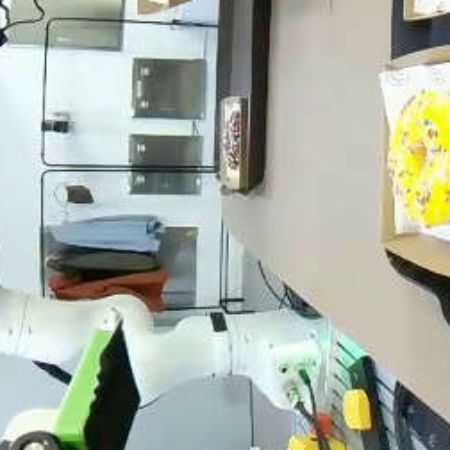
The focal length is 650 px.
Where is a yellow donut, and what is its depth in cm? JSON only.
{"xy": [429, 143], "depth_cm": 41.8}
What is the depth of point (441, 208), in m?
0.407
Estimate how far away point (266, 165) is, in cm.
96.3
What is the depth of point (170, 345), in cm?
104.1
